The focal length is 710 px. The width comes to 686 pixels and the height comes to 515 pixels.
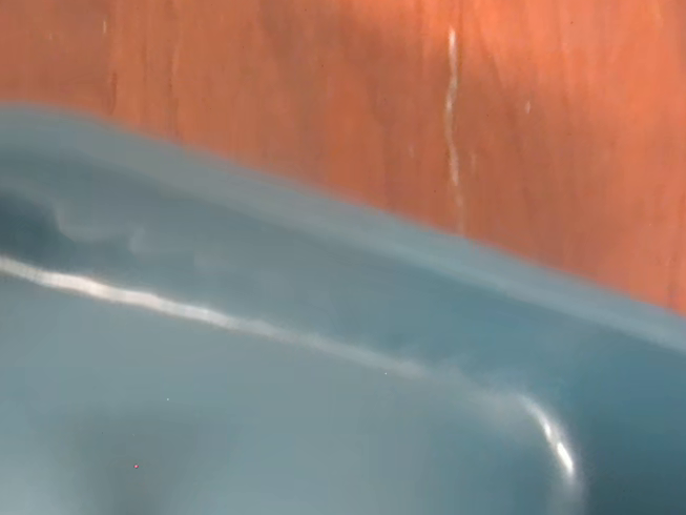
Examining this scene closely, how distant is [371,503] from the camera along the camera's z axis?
20.2 centimetres

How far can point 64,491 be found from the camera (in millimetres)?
152

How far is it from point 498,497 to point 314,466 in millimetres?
65

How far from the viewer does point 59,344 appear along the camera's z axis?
0.497ft

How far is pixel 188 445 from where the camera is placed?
0.560 ft

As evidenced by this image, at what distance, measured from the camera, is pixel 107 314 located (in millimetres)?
158

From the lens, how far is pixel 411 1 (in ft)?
0.68

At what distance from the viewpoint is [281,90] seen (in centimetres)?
18.6

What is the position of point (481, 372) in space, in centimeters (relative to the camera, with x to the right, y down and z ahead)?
(3.6, 3.2, 22.1)

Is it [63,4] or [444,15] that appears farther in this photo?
[444,15]

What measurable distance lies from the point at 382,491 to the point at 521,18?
12.7 centimetres

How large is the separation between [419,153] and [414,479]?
8.4 cm

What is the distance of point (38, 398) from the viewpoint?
0.15 metres

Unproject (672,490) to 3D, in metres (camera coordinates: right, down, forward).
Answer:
(0.081, 0.058, 0.212)

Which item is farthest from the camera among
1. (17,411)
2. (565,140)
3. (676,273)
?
(676,273)

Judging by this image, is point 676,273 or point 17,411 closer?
point 17,411

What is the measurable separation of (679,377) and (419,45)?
9.7 cm

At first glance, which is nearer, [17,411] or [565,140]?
[17,411]

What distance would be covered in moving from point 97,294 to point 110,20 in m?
0.06

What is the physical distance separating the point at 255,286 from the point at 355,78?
59 millimetres

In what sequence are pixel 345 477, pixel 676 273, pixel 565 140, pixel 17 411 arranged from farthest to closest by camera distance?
pixel 676 273 > pixel 565 140 > pixel 345 477 > pixel 17 411

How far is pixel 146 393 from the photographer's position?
0.16m

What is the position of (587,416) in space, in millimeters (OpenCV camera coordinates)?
(67, 46, 236)
